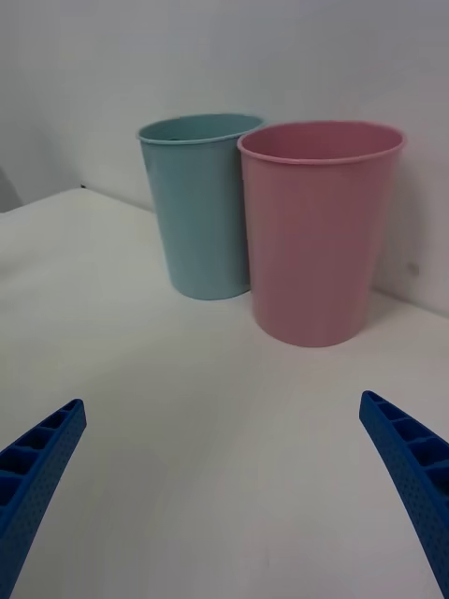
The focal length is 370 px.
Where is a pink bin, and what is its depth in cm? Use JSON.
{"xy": [315, 215], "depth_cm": 33.9}
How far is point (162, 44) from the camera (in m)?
0.583
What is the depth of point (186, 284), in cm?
53.1
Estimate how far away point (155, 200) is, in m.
0.479
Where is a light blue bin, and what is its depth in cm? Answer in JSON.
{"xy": [195, 178], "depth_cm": 42.2}
